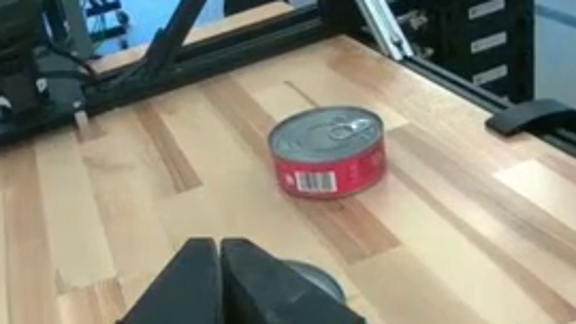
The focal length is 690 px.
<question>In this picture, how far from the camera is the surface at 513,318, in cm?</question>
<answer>38.8cm</answer>
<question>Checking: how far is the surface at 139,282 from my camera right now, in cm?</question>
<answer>46.0cm</answer>
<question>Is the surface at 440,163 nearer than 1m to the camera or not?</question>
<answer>yes</answer>
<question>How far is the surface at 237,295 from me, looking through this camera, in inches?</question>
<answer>3.4in</answer>
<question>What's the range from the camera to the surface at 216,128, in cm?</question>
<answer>64.3cm</answer>
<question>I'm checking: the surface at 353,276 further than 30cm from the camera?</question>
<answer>yes</answer>
